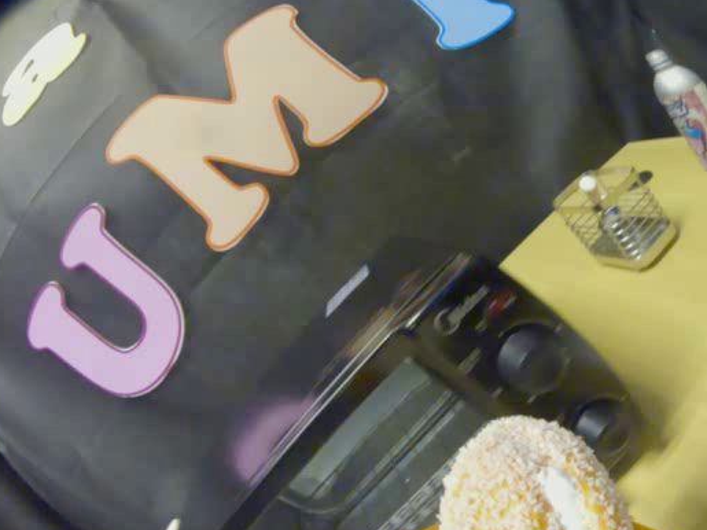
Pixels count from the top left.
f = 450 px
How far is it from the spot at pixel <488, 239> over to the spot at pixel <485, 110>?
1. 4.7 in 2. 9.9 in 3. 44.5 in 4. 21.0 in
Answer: 2. 9.9 in
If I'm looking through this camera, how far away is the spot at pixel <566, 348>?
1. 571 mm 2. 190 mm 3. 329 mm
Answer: 2. 190 mm
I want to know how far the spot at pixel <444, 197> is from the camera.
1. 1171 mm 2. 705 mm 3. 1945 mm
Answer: 2. 705 mm
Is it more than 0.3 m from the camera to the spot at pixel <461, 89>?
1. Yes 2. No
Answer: 1. Yes
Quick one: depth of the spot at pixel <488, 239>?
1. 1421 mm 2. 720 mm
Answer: 2. 720 mm
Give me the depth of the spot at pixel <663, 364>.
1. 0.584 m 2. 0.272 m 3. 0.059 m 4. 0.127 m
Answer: 2. 0.272 m
